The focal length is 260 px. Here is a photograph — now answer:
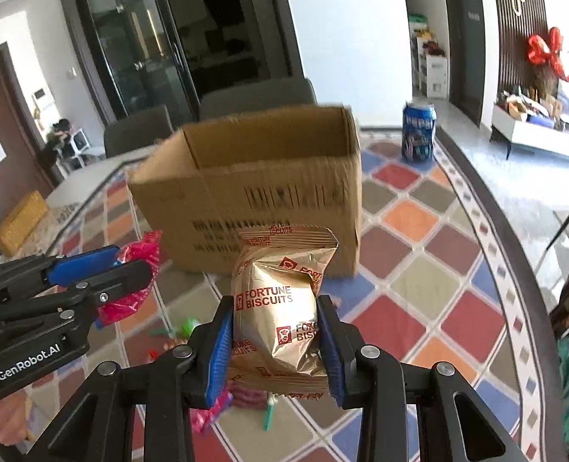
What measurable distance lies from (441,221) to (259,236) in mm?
308

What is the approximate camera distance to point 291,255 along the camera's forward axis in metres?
0.11

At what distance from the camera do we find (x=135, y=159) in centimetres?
74.4

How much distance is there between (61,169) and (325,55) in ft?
7.46

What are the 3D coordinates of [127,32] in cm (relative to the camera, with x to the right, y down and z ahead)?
(-107.0, -138.8, 116.0)

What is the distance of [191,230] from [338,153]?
207 mm

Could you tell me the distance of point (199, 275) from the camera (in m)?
0.33

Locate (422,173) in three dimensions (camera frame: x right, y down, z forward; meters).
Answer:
(0.245, -0.102, 0.408)

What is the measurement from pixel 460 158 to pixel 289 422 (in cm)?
52.5

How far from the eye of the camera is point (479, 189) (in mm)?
350

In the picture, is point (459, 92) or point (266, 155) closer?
point (266, 155)

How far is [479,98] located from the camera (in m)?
1.97

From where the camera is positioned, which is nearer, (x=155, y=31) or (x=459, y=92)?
(x=155, y=31)

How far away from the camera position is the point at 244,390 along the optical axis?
0.21m

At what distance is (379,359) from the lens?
69 millimetres

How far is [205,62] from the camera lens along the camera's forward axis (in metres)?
2.97

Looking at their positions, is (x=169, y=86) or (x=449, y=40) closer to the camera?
(x=169, y=86)

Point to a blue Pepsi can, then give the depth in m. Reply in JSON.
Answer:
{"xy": [419, 131], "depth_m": 0.385}
